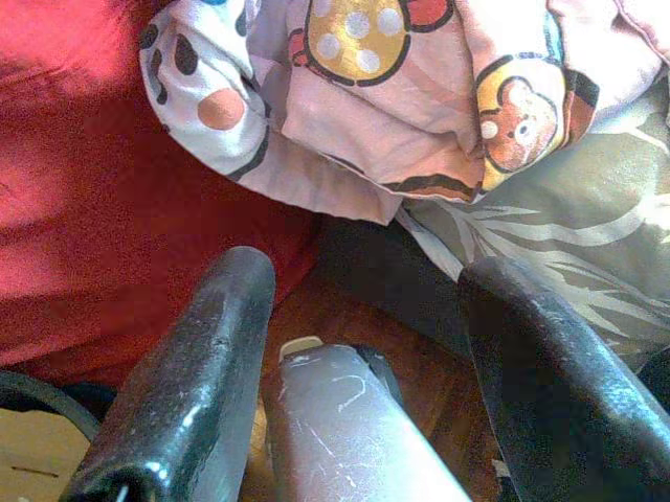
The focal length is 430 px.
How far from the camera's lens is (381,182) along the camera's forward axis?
283 millimetres

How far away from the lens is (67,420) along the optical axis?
36.3 centimetres

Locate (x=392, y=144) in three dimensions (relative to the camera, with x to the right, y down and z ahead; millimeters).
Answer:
(38, -67, 269)

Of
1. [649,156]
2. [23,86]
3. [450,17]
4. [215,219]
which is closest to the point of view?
[23,86]

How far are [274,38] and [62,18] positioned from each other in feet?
0.431

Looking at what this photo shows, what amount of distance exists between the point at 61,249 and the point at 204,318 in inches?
11.17

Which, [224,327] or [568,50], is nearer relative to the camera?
[224,327]

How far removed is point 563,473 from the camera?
6.3 cm

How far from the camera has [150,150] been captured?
0.987ft

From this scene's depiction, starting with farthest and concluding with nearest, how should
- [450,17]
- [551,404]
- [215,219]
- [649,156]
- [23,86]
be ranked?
[215,219] > [649,156] > [450,17] > [23,86] > [551,404]

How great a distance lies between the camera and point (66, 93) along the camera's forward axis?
0.224 m

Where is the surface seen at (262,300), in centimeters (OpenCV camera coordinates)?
(-1.4, 1.0, 8.6)

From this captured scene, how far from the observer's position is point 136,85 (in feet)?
0.857

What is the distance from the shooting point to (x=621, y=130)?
0.871 feet

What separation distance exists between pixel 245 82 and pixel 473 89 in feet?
0.470

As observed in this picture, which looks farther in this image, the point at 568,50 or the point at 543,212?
the point at 543,212

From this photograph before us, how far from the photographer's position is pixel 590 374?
0.060m

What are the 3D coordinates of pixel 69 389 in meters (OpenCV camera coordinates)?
(-0.242, 0.129, 0.388)

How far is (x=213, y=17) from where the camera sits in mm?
235

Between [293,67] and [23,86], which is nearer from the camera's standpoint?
[23,86]

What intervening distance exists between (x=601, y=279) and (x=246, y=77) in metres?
0.295

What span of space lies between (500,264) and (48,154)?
0.257 m

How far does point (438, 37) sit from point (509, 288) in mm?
202
